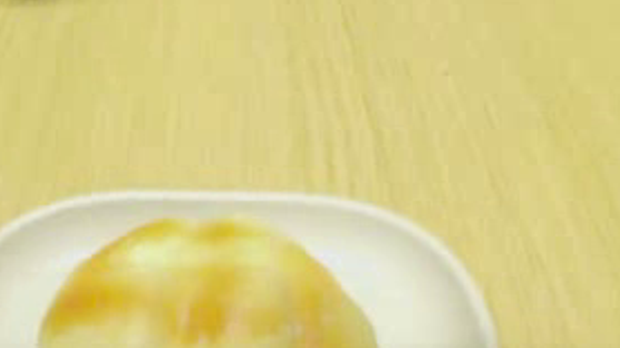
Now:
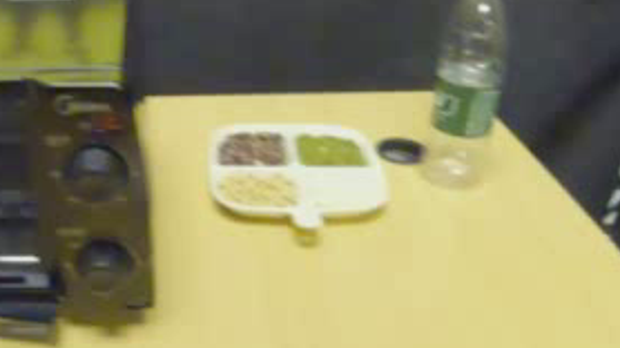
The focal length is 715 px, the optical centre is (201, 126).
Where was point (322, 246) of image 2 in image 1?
out of view
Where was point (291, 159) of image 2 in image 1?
out of view
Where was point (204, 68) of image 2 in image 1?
out of view
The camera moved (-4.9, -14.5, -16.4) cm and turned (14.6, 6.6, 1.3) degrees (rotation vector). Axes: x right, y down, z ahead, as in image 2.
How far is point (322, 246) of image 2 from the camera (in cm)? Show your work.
Same point in image 1: out of view, so can't triangulate
Depth ~ 55.2 cm
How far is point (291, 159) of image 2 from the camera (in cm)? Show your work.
Same point in image 1: out of view, so can't triangulate
Depth ~ 63.8 cm
